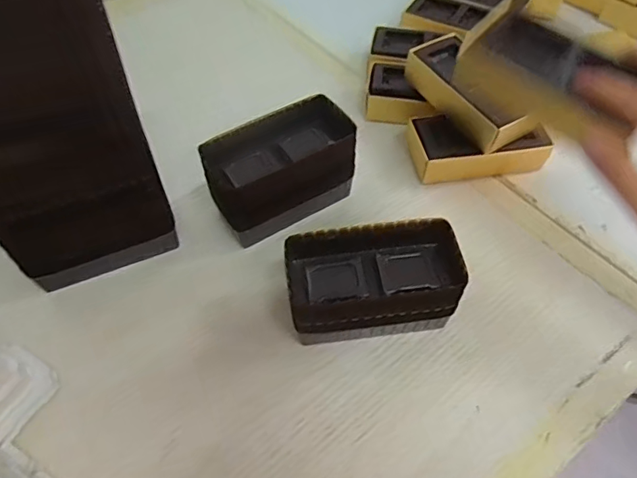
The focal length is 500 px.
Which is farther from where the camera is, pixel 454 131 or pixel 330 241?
pixel 454 131

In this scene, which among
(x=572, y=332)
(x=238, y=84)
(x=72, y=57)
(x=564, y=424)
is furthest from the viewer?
(x=238, y=84)

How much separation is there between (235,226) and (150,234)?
6.6cm

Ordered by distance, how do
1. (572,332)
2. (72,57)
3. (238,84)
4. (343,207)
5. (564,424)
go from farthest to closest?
1. (238,84)
2. (343,207)
3. (572,332)
4. (564,424)
5. (72,57)

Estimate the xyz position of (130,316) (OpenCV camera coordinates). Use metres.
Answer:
(-0.144, 0.059, 0.385)

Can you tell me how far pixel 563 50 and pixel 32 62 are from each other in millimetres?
307

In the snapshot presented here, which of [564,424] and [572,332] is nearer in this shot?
[564,424]

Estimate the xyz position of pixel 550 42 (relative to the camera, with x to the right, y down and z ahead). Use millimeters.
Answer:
(145, -122, 312)

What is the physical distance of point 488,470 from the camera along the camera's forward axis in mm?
313

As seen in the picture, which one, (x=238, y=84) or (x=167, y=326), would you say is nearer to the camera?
(x=167, y=326)

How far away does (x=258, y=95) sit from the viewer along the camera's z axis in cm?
52.7

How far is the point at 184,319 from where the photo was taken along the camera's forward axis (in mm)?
385

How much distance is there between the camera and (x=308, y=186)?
0.41 metres

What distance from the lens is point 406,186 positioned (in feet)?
1.47

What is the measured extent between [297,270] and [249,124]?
5.01 inches

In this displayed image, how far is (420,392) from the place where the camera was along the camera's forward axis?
1.116ft

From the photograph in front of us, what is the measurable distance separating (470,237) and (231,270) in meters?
0.20

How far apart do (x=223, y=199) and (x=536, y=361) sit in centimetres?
26.0

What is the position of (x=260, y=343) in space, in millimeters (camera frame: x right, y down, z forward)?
(-43, 77, 372)

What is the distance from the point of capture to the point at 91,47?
0.29 meters

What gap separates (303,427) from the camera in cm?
33.4

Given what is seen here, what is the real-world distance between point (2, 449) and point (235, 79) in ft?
1.30

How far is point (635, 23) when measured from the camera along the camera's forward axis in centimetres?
57.5
